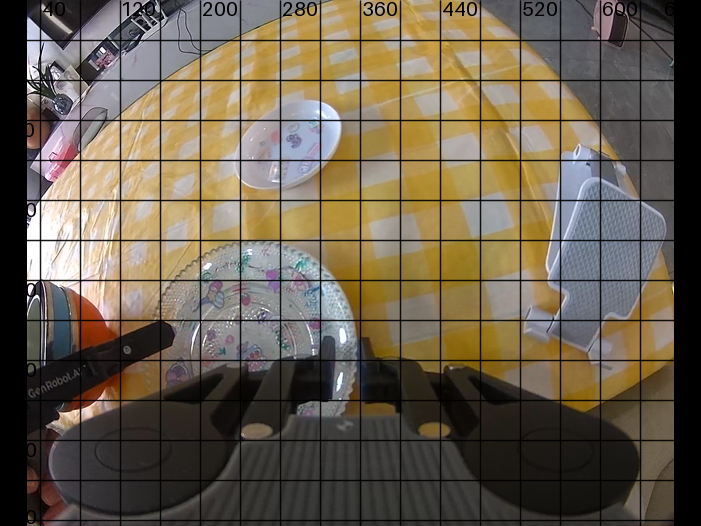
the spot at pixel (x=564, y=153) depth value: 17.6 centimeters
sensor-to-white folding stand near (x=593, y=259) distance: 12.5 centimeters
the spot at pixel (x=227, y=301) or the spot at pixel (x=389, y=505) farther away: The spot at pixel (x=227, y=301)
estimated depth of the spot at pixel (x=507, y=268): 17.4 centimeters
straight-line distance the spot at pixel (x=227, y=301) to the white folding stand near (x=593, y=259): 22.4 centimeters
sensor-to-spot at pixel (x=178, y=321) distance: 18.7 centimeters
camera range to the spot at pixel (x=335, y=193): 22.2 centimeters
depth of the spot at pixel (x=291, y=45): 31.4 centimeters
